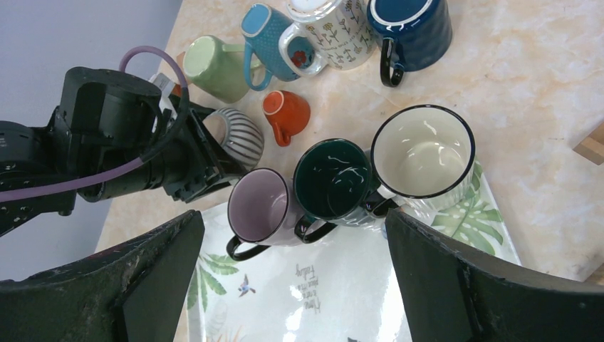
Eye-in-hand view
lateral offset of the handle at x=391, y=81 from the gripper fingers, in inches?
4.5 in to the right

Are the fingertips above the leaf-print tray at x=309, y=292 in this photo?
yes

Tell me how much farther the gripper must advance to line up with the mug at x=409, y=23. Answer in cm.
around 25.3 cm

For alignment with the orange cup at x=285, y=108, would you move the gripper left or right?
left

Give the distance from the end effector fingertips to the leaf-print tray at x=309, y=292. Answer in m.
around 0.281 m

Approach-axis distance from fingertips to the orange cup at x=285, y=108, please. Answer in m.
around 0.268 m

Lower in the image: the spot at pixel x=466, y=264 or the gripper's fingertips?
the spot at pixel x=466, y=264

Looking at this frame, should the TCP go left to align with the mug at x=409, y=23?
no

